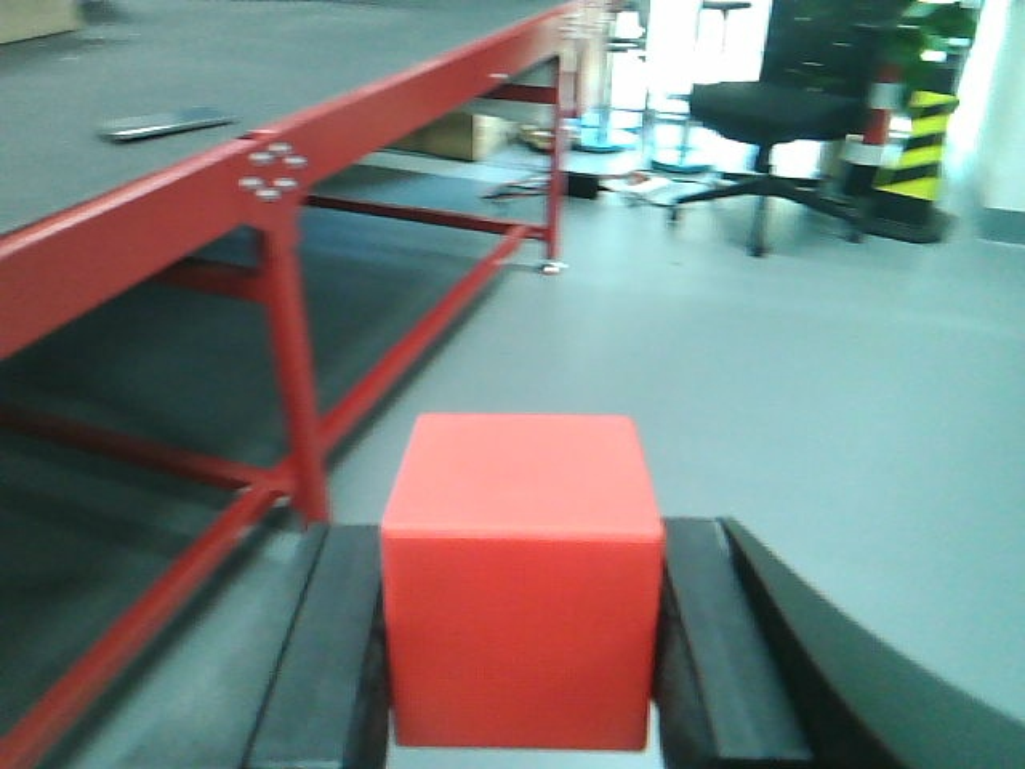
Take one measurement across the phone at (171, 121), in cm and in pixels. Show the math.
Physical size ≈ 16.8 cm
Edges: (100, 133), (227, 113)
Size in the image = √((227 - 100)² + (133 - 113)²) = 129 px
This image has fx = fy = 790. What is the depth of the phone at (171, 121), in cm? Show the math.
Depth = focal length × physical size / size in the image = 790 × 16.8 / 129 = 102.9 cm
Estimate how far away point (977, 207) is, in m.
2.802
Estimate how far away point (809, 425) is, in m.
1.713
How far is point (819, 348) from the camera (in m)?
2.052
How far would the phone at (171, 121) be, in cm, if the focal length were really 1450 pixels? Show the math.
Depth = focal length × physical size / size in the image = 1450 × 16.8 / 129 = 188.8 cm
